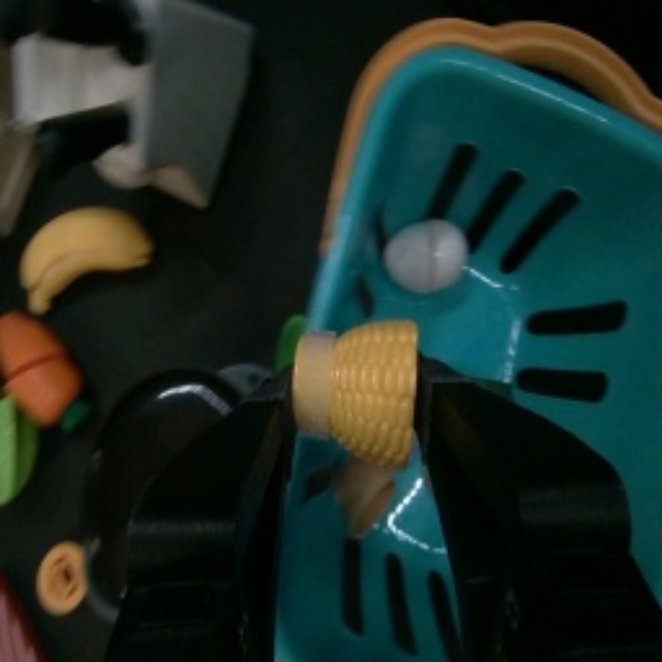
Operator: How far is pixel (448, 311) from me, looking through this camera?
a) 82.4 cm
b) 28.3 cm
c) 57.7 cm
d) 40.4 cm
Robot: b)
Operator: what depth is pixel (151, 365) at
a) 47.2 cm
b) 29.6 cm
c) 18.6 cm
Robot: b)
Operator: How far from pixel (151, 365) is pixel (448, 311)?
a) 21.6 cm
b) 12.5 cm
c) 7.2 cm
Robot: a)
